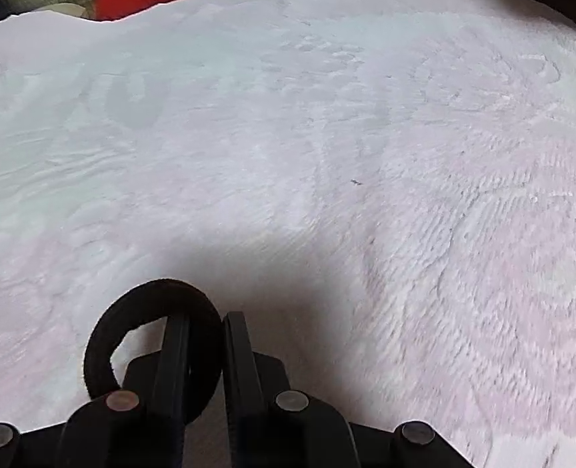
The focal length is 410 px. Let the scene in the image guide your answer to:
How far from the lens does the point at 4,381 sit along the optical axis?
168 millimetres

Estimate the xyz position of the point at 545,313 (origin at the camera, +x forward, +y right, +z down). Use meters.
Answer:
(0.154, 0.116, 0.035)

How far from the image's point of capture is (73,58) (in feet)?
1.499

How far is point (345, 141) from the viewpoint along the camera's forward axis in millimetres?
242

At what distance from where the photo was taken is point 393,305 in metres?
0.172

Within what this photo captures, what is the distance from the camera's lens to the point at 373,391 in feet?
0.494

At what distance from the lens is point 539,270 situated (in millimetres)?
167

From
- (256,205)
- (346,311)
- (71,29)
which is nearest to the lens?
(346,311)

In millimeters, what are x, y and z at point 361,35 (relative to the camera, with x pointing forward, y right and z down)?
(323, 70, -168)

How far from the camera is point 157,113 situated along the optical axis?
29.5cm

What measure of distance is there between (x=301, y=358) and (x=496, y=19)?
35.1 centimetres

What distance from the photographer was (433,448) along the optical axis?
0.234 ft

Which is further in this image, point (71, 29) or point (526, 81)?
point (71, 29)

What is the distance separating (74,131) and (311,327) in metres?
0.267

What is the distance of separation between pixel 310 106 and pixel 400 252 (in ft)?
0.422

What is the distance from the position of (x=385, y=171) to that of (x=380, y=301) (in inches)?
3.13

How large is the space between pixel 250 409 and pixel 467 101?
9.58 inches

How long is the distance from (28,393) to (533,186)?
0.930 feet

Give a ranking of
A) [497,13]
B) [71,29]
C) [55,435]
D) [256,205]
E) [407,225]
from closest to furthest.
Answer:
[55,435]
[407,225]
[256,205]
[497,13]
[71,29]

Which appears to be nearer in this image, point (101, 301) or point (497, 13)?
point (101, 301)

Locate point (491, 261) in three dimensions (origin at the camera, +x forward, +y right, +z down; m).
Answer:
(0.175, 0.096, 0.013)

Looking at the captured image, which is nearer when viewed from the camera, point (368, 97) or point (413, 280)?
point (413, 280)

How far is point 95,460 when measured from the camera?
58 millimetres
